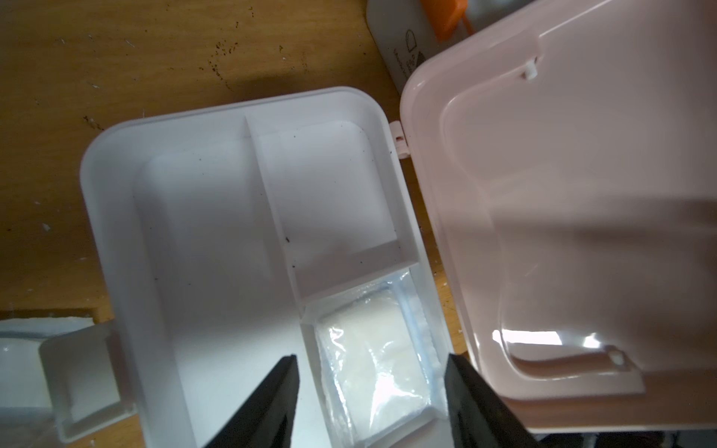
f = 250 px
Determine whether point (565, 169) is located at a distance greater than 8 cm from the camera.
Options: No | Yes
Yes
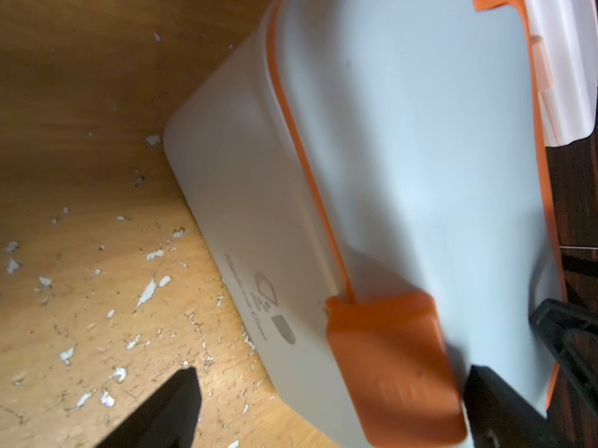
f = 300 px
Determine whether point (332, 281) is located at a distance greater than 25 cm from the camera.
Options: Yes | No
No
